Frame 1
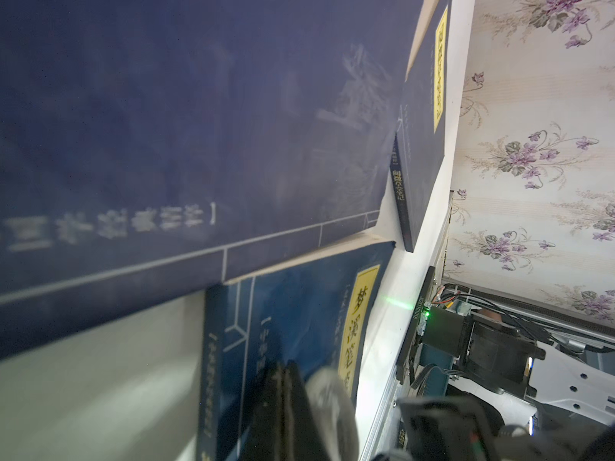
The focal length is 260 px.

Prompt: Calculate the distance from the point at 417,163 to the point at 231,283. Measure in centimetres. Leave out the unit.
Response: 22.6

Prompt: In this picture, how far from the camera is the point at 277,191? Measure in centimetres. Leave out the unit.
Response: 7.5

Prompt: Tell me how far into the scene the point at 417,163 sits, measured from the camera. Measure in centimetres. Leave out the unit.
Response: 24.7

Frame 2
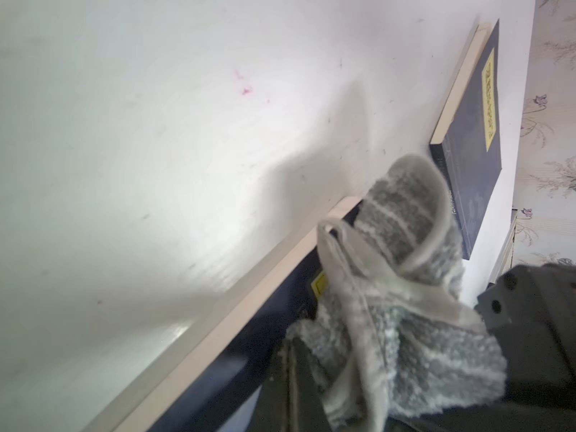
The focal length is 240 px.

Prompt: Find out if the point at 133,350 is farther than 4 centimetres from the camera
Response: Yes.

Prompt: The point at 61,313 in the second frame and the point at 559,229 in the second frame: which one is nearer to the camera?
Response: point at 61,313 in the second frame

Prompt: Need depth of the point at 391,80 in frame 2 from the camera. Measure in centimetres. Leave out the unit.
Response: 14.0

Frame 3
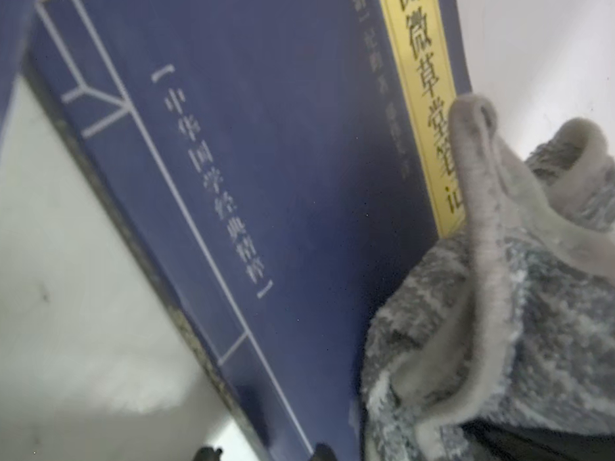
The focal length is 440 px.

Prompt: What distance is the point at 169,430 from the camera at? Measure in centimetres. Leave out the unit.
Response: 9.7

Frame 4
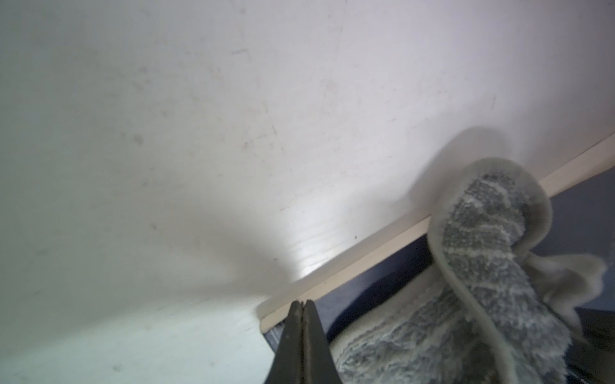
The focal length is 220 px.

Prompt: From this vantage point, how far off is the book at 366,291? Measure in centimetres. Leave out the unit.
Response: 10.4

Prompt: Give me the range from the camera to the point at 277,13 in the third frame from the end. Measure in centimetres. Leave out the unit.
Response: 8.4

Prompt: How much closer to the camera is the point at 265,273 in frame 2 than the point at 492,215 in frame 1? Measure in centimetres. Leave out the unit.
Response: 56.3

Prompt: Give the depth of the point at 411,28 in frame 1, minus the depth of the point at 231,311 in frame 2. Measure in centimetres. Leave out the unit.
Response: 4.5

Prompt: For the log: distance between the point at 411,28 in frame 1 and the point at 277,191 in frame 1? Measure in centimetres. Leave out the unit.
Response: 11.7

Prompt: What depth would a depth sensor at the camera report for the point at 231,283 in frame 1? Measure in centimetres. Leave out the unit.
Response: 7.1

